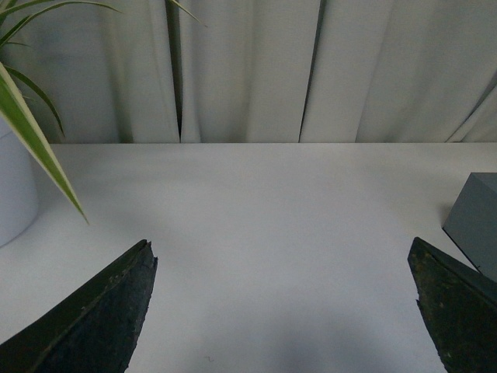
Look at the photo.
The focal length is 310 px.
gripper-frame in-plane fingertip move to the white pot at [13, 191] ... Left: 10.0 inches / down: 3.6 inches
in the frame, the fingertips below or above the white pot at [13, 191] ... Below
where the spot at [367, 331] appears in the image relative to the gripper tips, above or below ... Below
